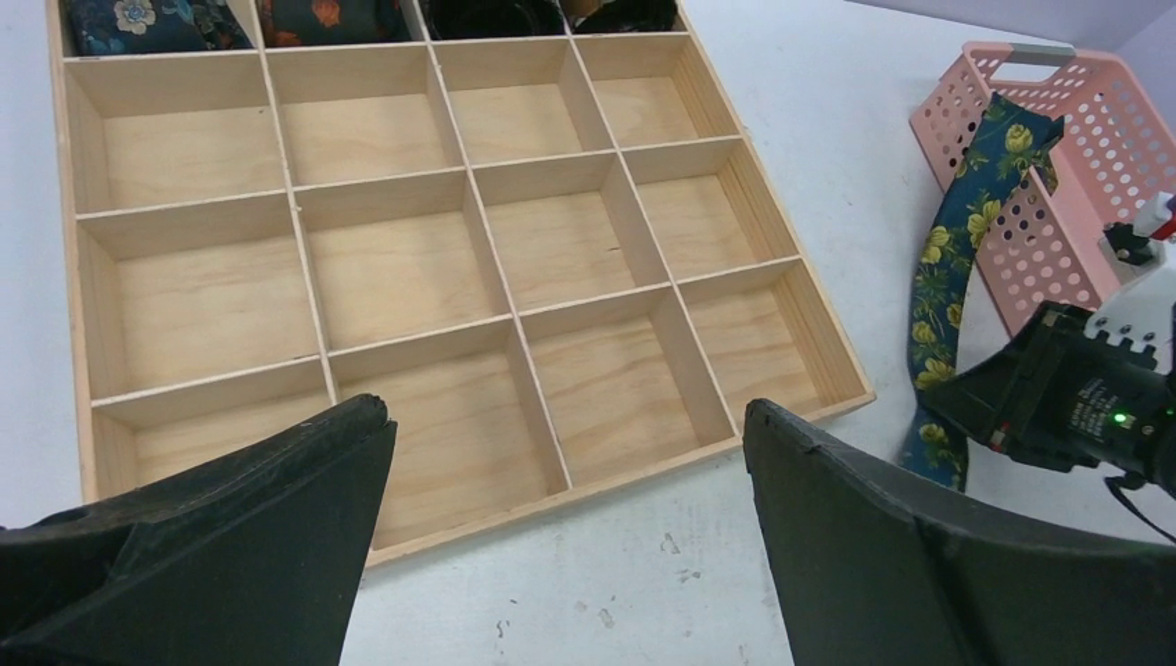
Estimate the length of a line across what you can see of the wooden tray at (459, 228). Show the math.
Real size ≈ 45.3 cm
Opposite edges: (69, 280), (819, 286)
Size in the image = √((819 - 69)² + (286 - 280)²) = 750 px
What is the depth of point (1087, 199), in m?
0.622
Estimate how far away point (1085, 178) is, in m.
0.624
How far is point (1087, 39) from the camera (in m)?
0.744
